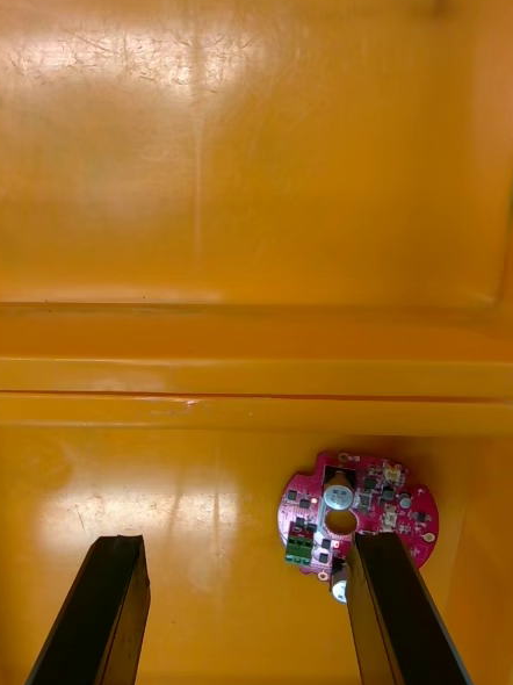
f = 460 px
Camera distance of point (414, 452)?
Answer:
approx. 25.8 centimetres
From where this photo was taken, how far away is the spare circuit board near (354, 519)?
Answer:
approx. 26.9 centimetres
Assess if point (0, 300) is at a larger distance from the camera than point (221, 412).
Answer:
yes
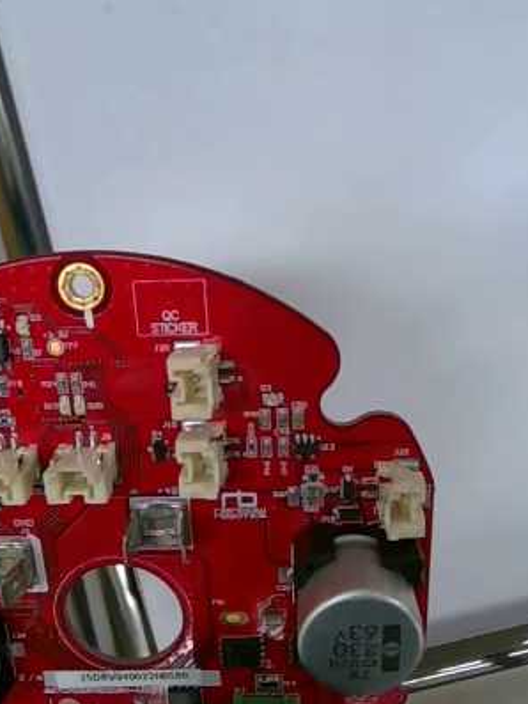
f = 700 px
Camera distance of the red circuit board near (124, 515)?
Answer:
approx. 10.1 centimetres
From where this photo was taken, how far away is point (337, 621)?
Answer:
approx. 8.6 centimetres
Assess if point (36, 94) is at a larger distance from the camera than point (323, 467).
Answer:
yes
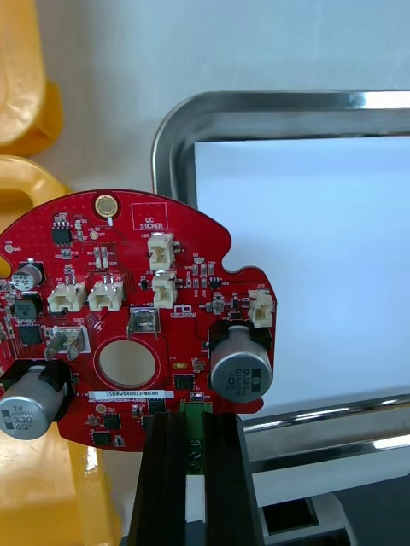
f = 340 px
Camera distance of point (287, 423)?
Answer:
approx. 26.3 centimetres
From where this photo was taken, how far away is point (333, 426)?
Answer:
approx. 26.1 centimetres
